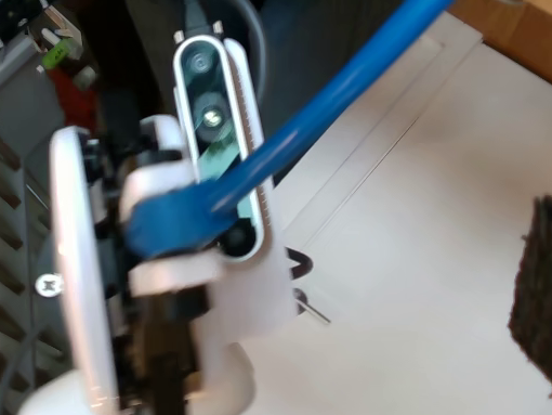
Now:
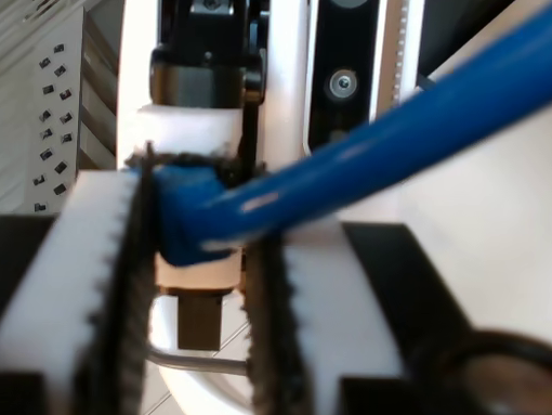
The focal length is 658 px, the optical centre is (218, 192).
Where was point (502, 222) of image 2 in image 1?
[396, 273]
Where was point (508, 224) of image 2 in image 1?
[401, 274]
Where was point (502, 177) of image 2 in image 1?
[390, 231]
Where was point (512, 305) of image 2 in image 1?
[416, 349]
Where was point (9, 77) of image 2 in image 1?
out of view
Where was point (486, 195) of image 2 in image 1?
[378, 249]
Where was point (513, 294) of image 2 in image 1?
[415, 339]
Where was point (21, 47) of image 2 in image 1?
out of view
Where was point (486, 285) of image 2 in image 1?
[390, 334]
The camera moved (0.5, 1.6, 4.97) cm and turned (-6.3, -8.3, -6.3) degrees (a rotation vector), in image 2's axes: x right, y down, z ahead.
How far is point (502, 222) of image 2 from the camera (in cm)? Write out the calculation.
Match in image 1: (396, 273)
Lens distortion: small
With the camera's turn undone = (396, 273) rotated by (6.3, 8.3, 6.3) degrees = (494, 228)
Disparity in x = 494 − 502 = -8 px, too small to triangulate
Estimated depth ≈ 164.3 cm
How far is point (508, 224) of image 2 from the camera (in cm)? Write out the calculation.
Match in image 1: (401, 274)
Lens distortion: small
With the camera's turn undone = (401, 274) rotated by (6.3, 8.3, 6.3) degrees = (500, 229)
Disparity in x = 500 − 508 = -8 px, too small to triangulate
Estimated depth ≈ 164.3 cm
